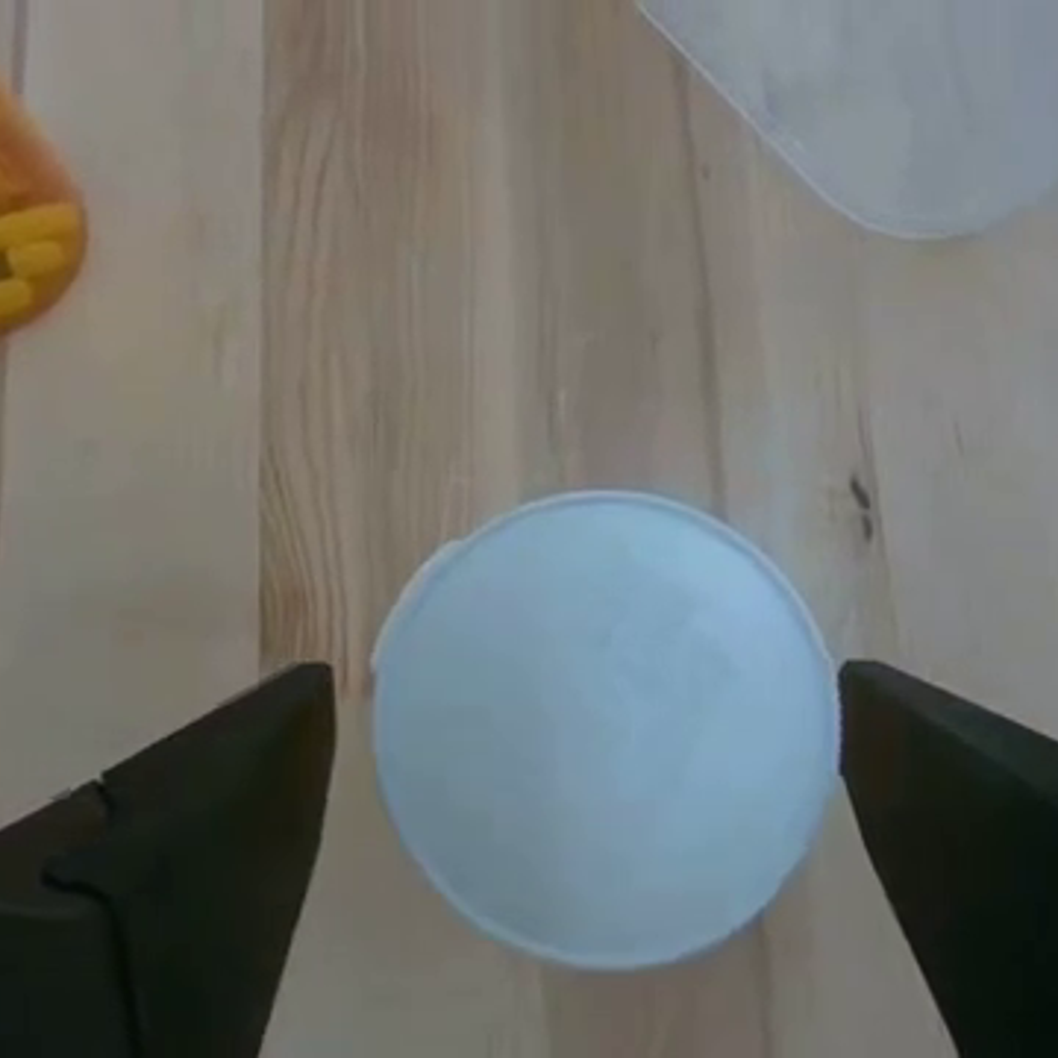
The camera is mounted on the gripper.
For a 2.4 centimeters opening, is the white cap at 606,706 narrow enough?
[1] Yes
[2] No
[2]
